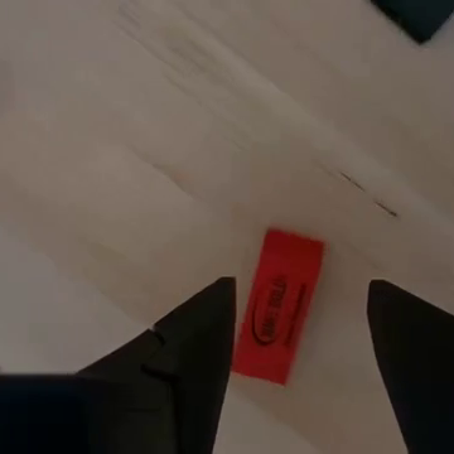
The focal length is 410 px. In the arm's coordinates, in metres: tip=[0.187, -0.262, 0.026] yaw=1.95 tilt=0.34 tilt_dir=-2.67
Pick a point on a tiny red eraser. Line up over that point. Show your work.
Tiny red eraser: at (285, 281)
Going straight down, the gripper lands at: (305, 286)
Gap right in the picture ≈ -0.007 m
Gap up in the picture ≈ 0.002 m
Picture right, in the arm's axes = (cos(yaw), sin(yaw)) = (cos(1.95), sin(1.95)) = (-0.370, 0.929)
Picture up, in the arm's axes = (-sin(yaw), cos(yaw)) = (-0.929, -0.370)
Move = gap right × picture right + gap up × picture up = -0.007 × (-0.370, 0.929) + 0.002 × (-0.929, -0.370) = (0.001, -0.007) m
Target = tip + move = (0.187, -0.262) + (0.001, -0.007) = (0.188, -0.269) m
Distance to move = √(0.001² + (-0.007)²) = 0.007 m
Lined up already (within 0.02 m)? 0.007 < 0.02, so yes
